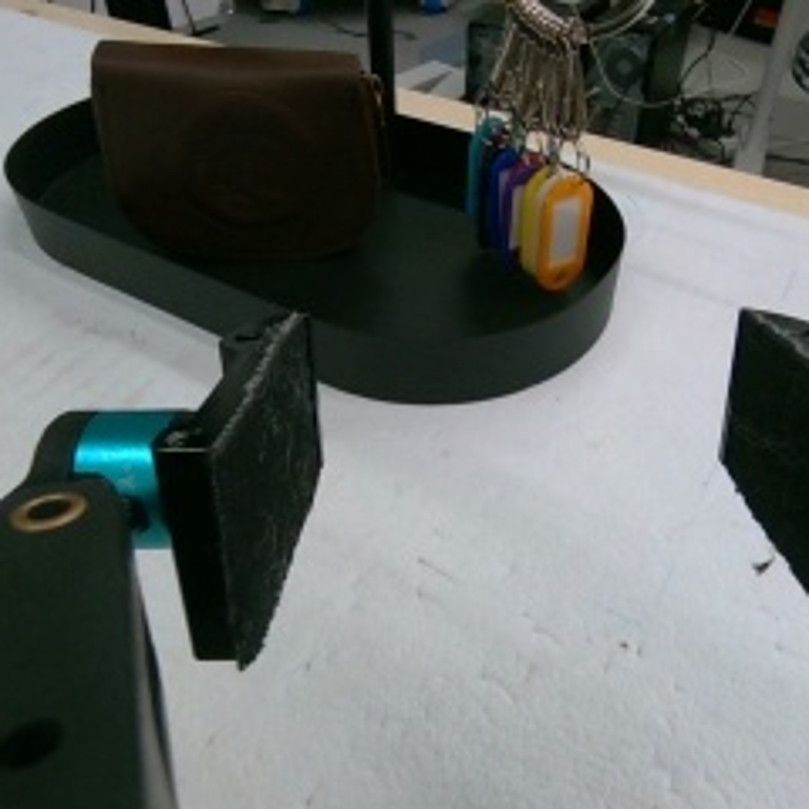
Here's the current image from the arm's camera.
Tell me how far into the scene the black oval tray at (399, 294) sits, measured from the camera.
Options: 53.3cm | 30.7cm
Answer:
30.7cm
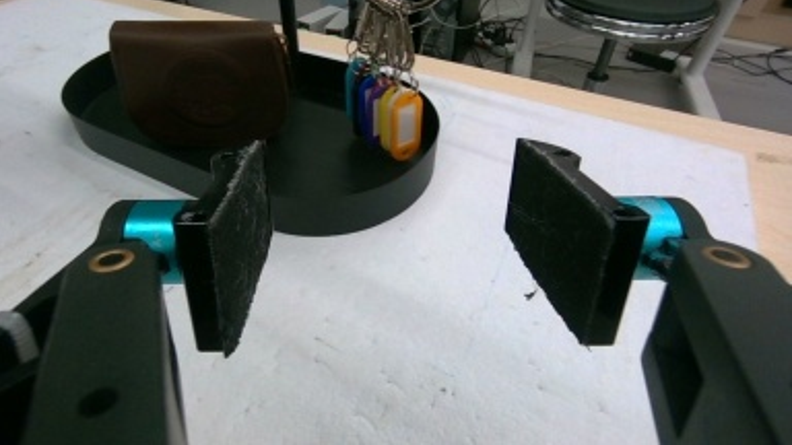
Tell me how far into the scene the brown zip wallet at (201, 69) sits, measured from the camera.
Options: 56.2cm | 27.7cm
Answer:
27.7cm
